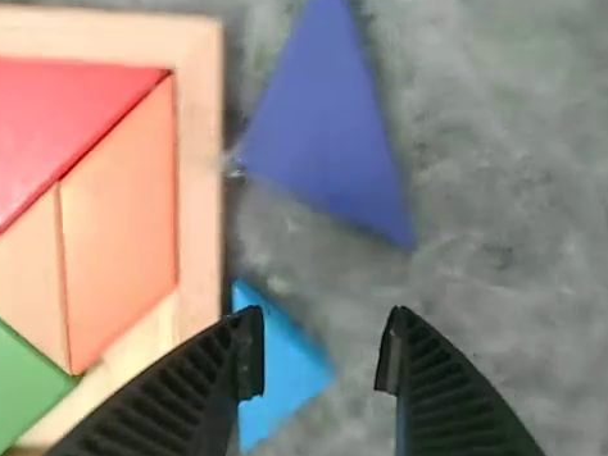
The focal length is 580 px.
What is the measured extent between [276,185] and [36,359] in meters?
0.07

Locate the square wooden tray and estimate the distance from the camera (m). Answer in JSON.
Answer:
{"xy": [205, 144], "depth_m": 0.130}

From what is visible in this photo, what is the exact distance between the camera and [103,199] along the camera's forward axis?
133mm

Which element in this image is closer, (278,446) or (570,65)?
(570,65)

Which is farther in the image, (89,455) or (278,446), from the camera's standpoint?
(278,446)

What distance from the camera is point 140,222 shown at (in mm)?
135

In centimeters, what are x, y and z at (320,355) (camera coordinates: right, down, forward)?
(0.4, 3.4, 15.4)

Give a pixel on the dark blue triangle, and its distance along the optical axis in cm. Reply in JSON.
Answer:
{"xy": [327, 132], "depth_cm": 13.5}

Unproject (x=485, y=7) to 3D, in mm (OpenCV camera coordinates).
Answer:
(41, -50, 134)

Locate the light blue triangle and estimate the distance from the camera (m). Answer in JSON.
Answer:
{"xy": [278, 365], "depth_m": 0.149}

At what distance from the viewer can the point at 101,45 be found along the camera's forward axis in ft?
0.40

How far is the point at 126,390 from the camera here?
0.10 metres

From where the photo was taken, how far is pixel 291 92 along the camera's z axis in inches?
5.21

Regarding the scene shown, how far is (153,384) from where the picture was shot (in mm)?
99

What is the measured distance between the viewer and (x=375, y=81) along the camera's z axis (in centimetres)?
13.7

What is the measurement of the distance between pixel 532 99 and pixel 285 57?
0.06 metres

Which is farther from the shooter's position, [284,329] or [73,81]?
[284,329]

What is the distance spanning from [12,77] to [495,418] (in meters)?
0.12

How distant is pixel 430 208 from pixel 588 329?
0.188ft

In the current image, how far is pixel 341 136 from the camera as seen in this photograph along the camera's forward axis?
135mm
